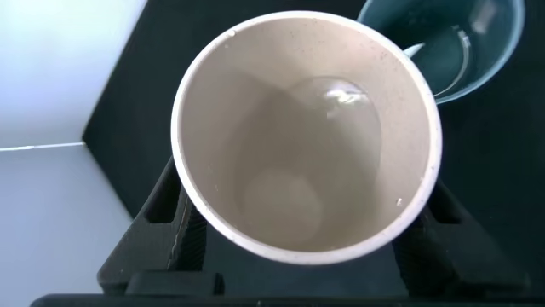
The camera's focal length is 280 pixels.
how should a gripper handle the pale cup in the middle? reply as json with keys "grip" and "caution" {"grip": "hold it gently around the outside walls and keep it upright", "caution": "don't squeeze hard or bump the rim"}
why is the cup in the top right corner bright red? it's not red, it's teal
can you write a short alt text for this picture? a pale round cup seen from above between dark gripper fingers, with a teal cup behind it on a black surface.
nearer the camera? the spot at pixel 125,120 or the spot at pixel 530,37 The spot at pixel 530,37.
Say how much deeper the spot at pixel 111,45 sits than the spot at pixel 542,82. Around 20.9 cm.
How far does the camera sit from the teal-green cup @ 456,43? Around 20.2 cm.
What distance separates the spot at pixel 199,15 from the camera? Around 32.3 cm.
